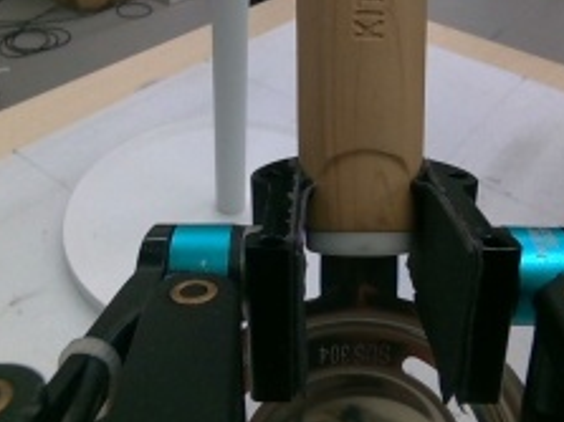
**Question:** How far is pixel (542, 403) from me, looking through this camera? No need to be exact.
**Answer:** 0.07 meters from the camera.

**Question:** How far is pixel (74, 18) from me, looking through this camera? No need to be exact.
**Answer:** 2.06 meters from the camera.

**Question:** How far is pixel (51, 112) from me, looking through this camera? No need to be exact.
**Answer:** 0.48 meters from the camera.

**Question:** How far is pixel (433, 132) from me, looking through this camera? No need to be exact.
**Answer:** 0.46 meters from the camera.

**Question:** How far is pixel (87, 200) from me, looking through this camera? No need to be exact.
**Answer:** 0.36 meters from the camera.

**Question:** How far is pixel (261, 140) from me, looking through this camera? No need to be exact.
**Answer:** 0.42 meters from the camera.

